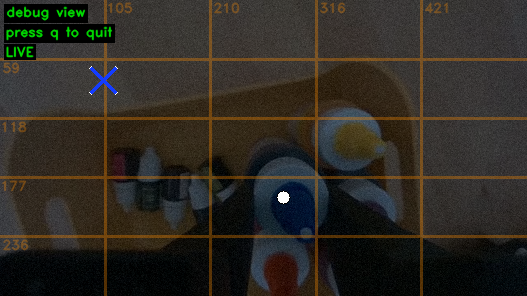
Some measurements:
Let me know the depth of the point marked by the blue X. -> Estimated at 19.2 centimeters.
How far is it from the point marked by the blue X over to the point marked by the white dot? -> 17.5 centimeters
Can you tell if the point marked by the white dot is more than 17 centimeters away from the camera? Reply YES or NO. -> NO
